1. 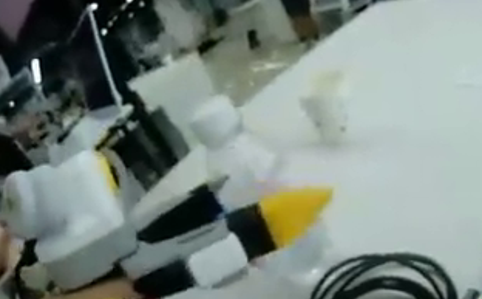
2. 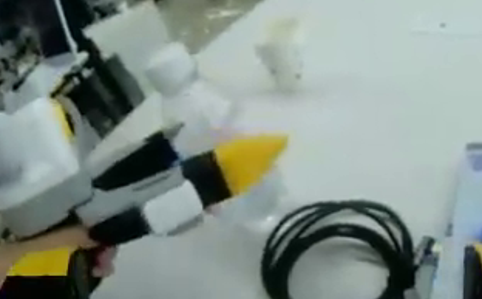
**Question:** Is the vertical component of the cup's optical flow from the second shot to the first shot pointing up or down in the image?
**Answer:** down

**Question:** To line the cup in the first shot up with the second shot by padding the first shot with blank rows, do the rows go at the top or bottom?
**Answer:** bottom

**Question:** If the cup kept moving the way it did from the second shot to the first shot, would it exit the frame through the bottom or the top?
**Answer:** the bottom

